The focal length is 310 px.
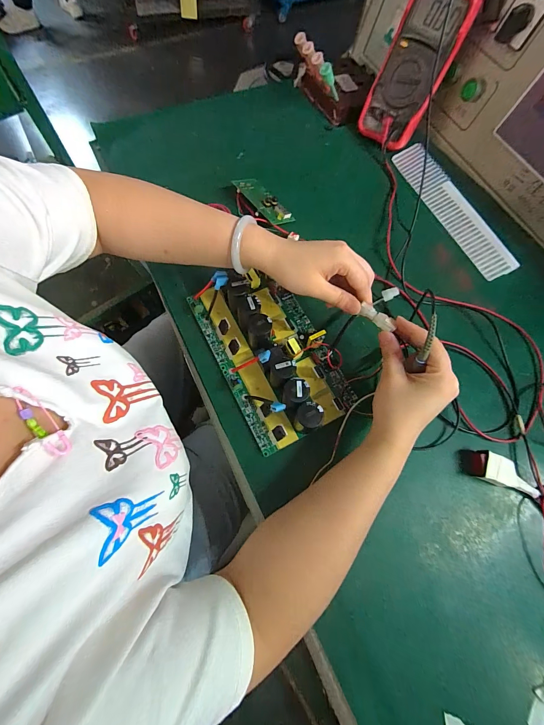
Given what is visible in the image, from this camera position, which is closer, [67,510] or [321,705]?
[67,510]

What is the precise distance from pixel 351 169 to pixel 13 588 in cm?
64.6

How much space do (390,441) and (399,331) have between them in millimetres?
117

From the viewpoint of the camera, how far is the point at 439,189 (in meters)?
0.516

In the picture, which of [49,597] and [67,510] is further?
[67,510]

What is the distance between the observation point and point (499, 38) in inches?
16.91

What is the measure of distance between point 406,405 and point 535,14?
0.542 m

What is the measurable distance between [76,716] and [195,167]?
2.129 ft

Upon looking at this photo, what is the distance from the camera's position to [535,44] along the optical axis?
0.408 metres

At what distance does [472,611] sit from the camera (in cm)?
32.4

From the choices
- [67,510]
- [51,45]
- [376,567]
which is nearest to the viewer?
[67,510]

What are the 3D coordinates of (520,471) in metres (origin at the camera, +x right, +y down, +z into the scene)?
(0.295, 0.129, 0.366)

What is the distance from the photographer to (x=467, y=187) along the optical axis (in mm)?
518

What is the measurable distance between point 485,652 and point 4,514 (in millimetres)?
444

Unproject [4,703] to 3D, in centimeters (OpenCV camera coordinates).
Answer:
(-12.0, 15.4, 13.9)

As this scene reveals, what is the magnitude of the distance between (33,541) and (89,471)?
0.188 ft

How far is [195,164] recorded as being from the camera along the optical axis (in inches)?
21.52

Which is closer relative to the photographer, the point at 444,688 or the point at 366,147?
the point at 444,688

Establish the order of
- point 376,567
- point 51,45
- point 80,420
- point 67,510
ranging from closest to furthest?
point 67,510
point 80,420
point 376,567
point 51,45

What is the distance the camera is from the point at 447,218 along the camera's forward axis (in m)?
0.504

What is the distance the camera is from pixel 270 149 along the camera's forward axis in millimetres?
551

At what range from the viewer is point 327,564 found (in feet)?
0.899

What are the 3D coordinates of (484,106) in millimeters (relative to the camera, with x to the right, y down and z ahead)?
(328, -395, 475)
